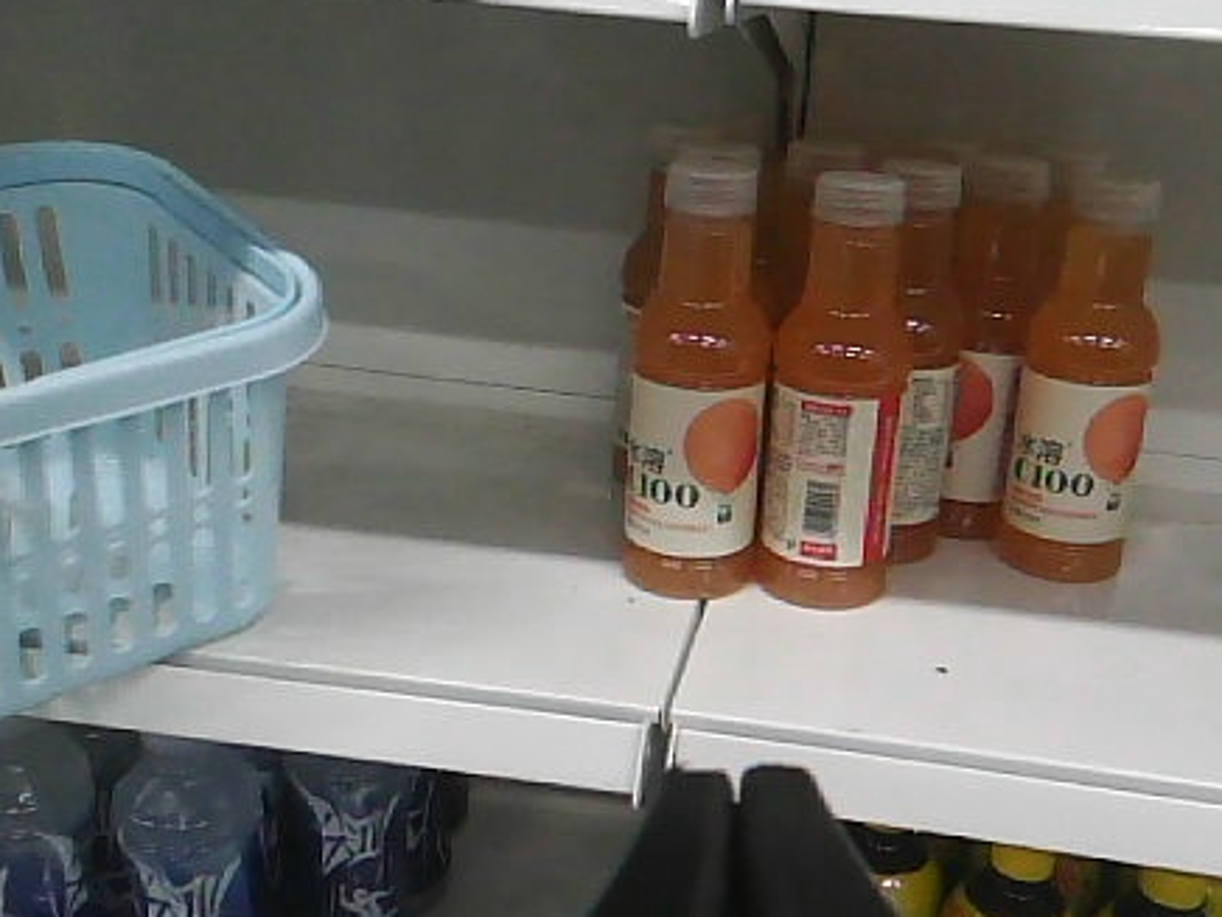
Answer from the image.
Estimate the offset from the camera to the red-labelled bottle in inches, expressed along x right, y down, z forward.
(2.0, -3.2, 24.1)
